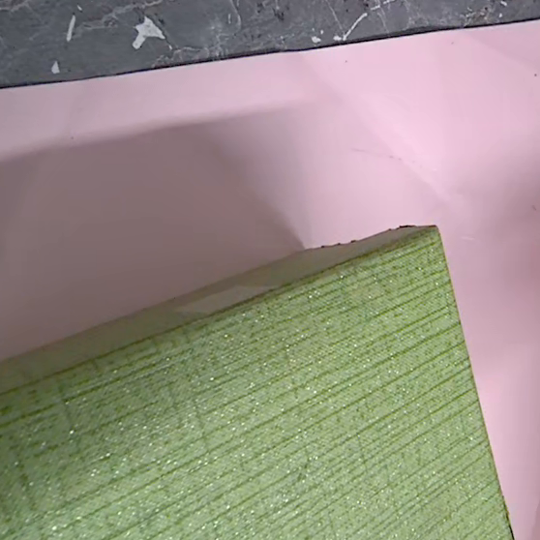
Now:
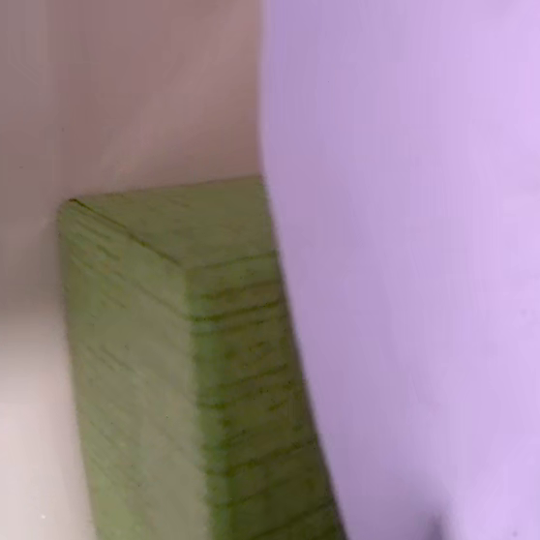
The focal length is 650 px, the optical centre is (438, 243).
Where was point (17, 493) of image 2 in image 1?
out of view
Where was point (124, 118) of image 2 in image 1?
out of view
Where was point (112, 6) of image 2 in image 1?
out of view
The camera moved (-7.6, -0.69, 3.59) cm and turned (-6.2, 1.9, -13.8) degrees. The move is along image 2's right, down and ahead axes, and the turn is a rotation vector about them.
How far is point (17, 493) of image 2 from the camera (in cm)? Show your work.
Match in image 1: out of view, so can't triangulate
Depth ≈ 13.0 cm
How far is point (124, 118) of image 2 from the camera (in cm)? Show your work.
Match in image 1: out of view, so can't triangulate
Depth ≈ 13.2 cm
